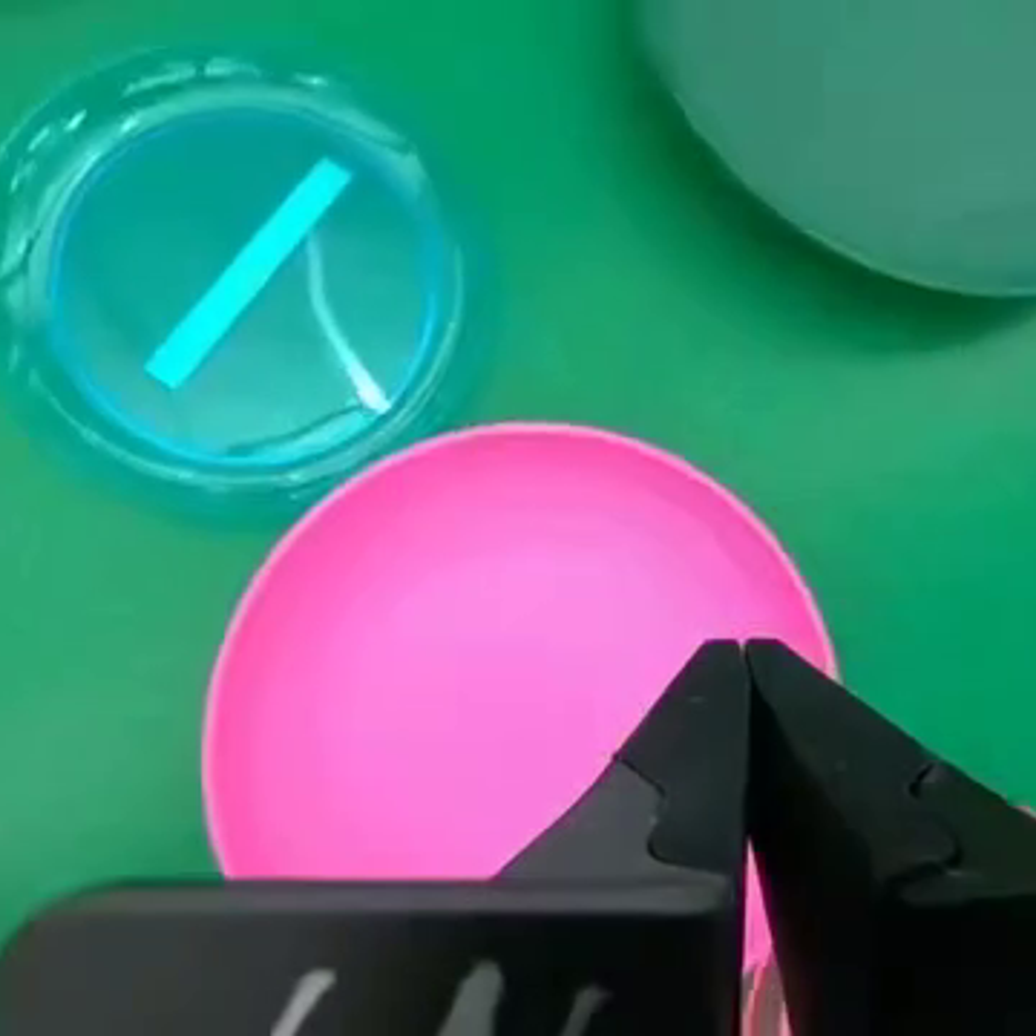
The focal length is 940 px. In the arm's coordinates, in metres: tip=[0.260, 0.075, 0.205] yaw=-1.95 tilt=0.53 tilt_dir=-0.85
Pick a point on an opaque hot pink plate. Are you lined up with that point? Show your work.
Opaque hot pink plate: at (484, 648)
Spot straight below the gripper: (520, 655)
Gap right in the image: about -0.012 m
Gap up in the image: about 0.002 m
Image right, in the arm's axes = (cos(yaw), sin(yaw)) = (cos(-1.95), sin(-1.95)) = (-0.370, -0.929)
Image up, in the arm's axes = (-sin(yaw), cos(yaw)) = (0.929, -0.370)
Move = gap right * image right + gap up * image up = -0.012 * (-0.370, -0.929) + 0.002 * (0.929, -0.370) = (0.006, 0.010) m
Goal = tip + move = (0.260, 0.075) + (0.006, 0.010) = (0.266, 0.085) m
Distance to move = sqrt(0.006^2 + 0.010^2) = 0.012 m
Lined up (within 0.02 m)? 0.012 < 0.02, so yes
